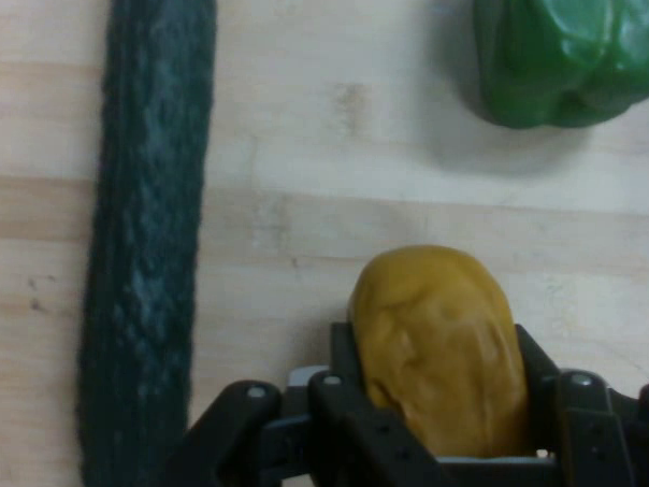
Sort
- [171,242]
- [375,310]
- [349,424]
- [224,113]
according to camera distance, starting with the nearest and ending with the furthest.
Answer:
[349,424], [375,310], [171,242], [224,113]

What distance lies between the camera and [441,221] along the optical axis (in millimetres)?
245

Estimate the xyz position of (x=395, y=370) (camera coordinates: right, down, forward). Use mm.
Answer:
(16, 29, 150)

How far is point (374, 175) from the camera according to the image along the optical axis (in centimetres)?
24.8

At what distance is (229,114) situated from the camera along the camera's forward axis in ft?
0.828

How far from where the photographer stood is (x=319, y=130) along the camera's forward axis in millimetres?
251

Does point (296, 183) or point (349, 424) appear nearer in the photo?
point (349, 424)

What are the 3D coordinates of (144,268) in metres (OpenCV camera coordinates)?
(-0.056, 0.008, 0.203)

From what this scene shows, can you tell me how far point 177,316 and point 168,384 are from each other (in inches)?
0.83

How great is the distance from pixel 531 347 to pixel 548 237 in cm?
9.4

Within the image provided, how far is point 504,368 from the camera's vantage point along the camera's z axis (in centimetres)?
15.0

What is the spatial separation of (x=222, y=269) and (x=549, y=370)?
128 millimetres

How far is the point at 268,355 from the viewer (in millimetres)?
234

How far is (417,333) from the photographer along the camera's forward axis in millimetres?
153

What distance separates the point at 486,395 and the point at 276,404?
0.157ft

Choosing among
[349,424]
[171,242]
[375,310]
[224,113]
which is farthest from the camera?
[224,113]

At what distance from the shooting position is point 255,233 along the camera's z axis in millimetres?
243

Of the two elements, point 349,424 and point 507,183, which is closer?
point 349,424

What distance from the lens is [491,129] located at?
0.252 m

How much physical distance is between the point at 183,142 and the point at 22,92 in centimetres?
8.1

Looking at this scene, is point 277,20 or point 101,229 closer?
point 101,229

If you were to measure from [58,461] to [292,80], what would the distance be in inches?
6.41

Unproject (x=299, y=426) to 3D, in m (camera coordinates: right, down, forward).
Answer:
(-0.005, 0.037, 0.131)
